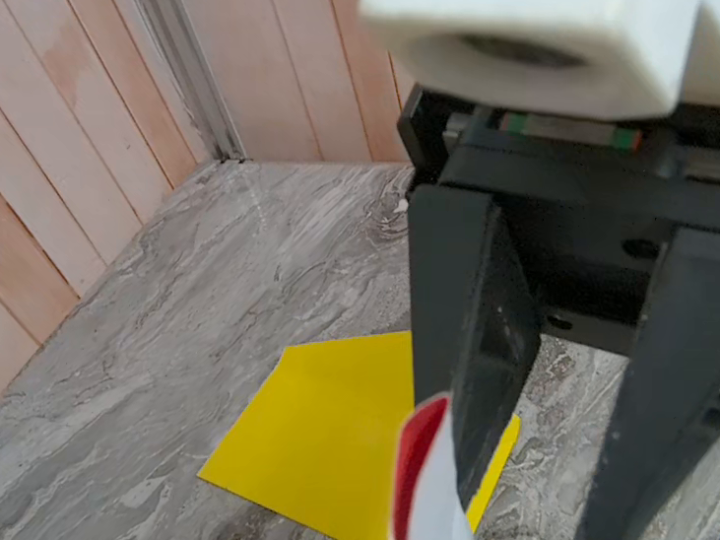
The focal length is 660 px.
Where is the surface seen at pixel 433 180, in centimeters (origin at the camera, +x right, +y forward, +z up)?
(1.9, 16.8, 2.0)

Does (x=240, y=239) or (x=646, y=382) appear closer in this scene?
(x=646, y=382)

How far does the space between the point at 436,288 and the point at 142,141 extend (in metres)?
0.755

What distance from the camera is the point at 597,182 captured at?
131 mm

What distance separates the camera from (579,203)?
0.428 ft

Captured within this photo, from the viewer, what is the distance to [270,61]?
32.95 inches

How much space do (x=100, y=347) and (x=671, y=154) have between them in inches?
24.71

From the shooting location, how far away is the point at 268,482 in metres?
0.491

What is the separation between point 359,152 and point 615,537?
780 mm

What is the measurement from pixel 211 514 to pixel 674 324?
1.433 feet

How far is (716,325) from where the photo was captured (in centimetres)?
11.3

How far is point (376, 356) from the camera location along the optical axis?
0.551 meters

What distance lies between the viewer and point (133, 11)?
81.6 cm

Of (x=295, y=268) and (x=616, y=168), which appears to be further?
(x=295, y=268)

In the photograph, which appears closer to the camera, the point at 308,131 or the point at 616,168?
the point at 616,168

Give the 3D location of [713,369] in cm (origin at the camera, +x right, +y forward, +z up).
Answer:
(6.3, 11.2, -1.7)

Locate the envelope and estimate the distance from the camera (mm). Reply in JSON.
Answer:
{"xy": [324, 435], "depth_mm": 509}

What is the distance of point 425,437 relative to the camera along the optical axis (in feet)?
0.308
